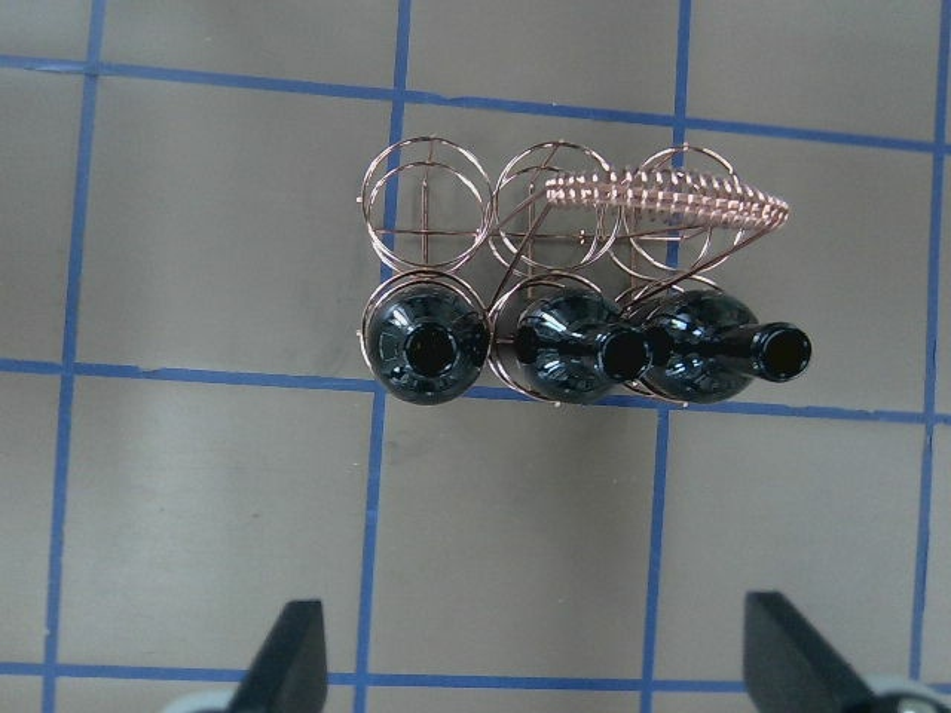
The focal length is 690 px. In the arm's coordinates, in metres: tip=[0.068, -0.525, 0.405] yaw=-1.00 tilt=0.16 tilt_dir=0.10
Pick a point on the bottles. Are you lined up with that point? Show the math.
Bottles: pixel (572, 349)
Spot straight below the gripper: (460, 452)
Offset right in the image ≈ 0.055 m
Offset up in the image ≈ 0.072 m
Image right, in the arm's axes = (cos(yaw), sin(yaw)) = (cos(-1.00), sin(-1.00)) = (0.540, -0.841)
Image up, in the arm's axes = (-sin(yaw), cos(yaw)) = (0.841, 0.540)
Move = offset right · image right + offset up · image up = 0.055 · (0.540, -0.841) + 0.072 · (0.841, 0.540) = (0.090, -0.007) m
Goal = tip + move = (0.068, -0.525) + (0.090, -0.007) = (0.158, -0.532) m
Distance to move = √(0.090² + (-0.007)²) = 0.090 m
Lined up (within 0.02 m)? 0.090 ≥ 0.02, so no
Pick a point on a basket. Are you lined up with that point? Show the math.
Basket: pixel (667, 196)
Spot straight below the gripper: (460, 452)
Offset right in the image ≈ 0.064 m
Offset up in the image ≈ 0.120 m
Image right, in the arm's axes = (cos(yaw), sin(yaw)) = (cos(-1.00), sin(-1.00)) = (0.540, -0.841)
Image up, in the arm's axes = (-sin(yaw), cos(yaw)) = (0.841, 0.540)
Move = offset right · image right + offset up · image up = 0.064 · (0.540, -0.841) + 0.120 · (0.841, 0.540) = (0.135, 0.011) m
Goal = tip + move = (0.068, -0.525) + (0.135, 0.011) = (0.203, -0.514) m
Distance to move = √(0.135² + 0.011²) = 0.135 m
Lined up (within 0.02 m)? 0.135 ≥ 0.02, so no
